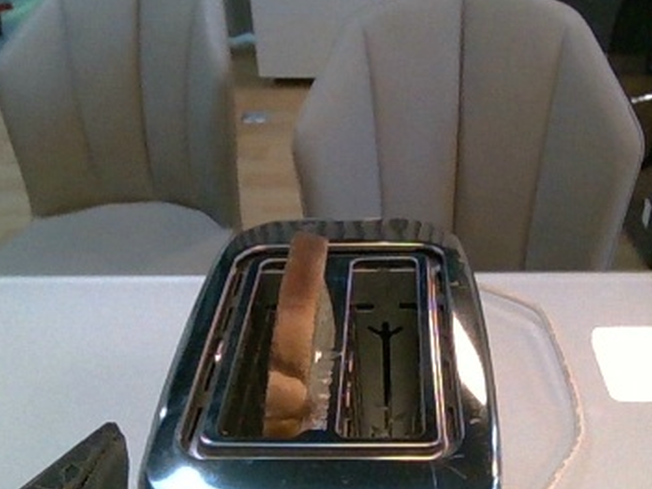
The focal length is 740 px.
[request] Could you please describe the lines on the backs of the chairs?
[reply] The chair backs have seams running up and down them, dividing the upholstery into panels.
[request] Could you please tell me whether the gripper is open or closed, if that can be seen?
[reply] Can't tell from this view
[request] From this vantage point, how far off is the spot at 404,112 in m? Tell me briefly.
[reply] It's about 1.1 metres away.
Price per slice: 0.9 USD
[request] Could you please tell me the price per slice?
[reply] 0.9 USD
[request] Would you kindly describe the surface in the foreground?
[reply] It is a white tabletop with chairs behind it.
